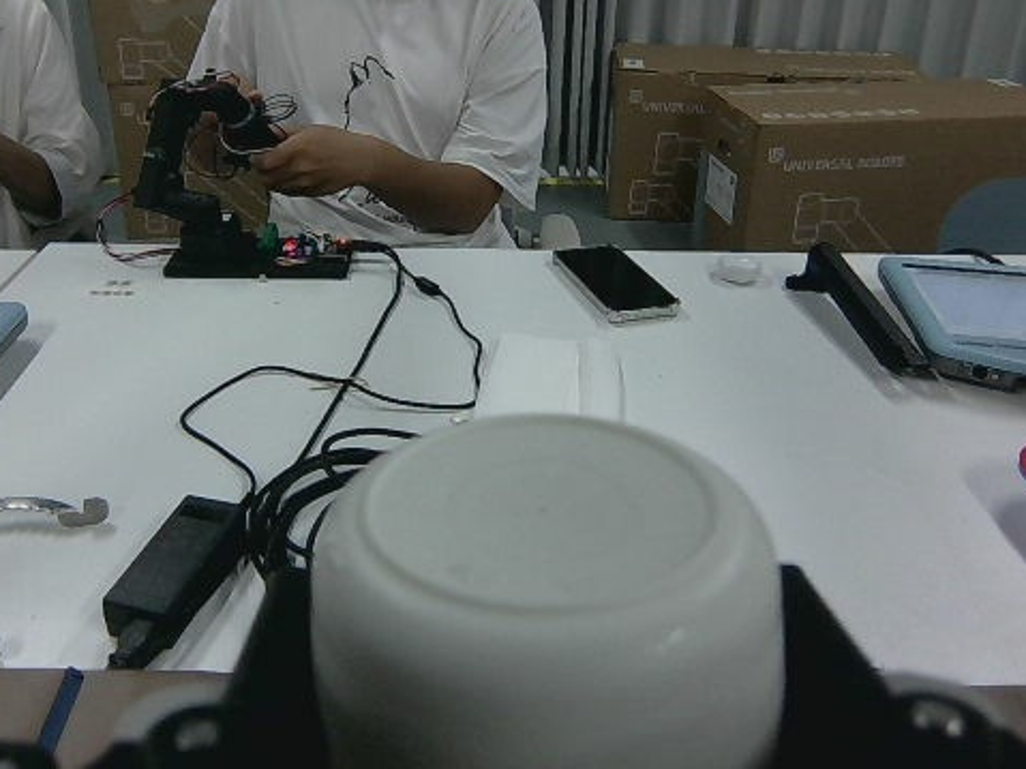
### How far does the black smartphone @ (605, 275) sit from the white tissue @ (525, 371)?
206 mm

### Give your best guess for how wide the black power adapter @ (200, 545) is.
53 mm

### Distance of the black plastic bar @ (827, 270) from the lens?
1017 mm

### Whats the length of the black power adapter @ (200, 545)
127 mm

